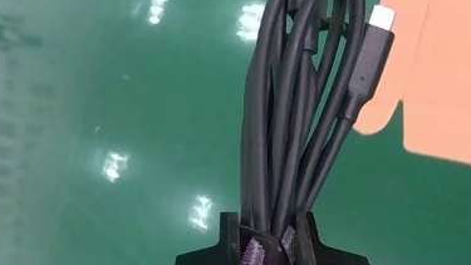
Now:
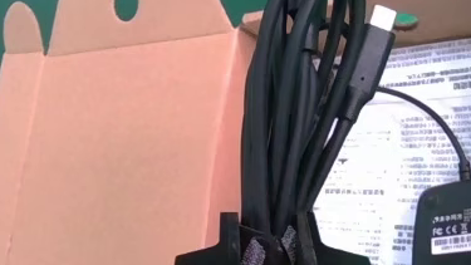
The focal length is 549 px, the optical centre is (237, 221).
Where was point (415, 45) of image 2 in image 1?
out of view
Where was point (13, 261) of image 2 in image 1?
[425, 26]
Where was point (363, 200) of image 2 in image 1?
out of view
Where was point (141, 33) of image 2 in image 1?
out of view
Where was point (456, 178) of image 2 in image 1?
out of view
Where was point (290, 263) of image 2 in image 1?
on the gripper
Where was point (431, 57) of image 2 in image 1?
out of view
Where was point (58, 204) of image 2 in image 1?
out of view
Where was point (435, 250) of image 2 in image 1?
out of view
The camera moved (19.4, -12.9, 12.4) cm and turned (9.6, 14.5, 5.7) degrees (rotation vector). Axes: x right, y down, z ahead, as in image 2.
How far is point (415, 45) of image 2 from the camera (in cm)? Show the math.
Same point in image 1: out of view, so can't triangulate
Estimated depth ≈ 28.6 cm
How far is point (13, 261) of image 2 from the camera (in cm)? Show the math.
Same point in image 1: (425, 26)
Lens distortion: small
Corrected for the turn = (425, 26) rotated by (-9.6, -14.5, -5.7) degrees = (261, 122)
Shift in x = 261 − 13 = 248 px
Pixels from centre = 261 − 237 = 24 px
Depth = (focal length × move right − pixels from centre × move ahead) / shift = (549 × 19.4 − 24 × 12.4) / 248 = (10650.6 − 297.6) / 248 = 10353 / 248 = 41.7 cm
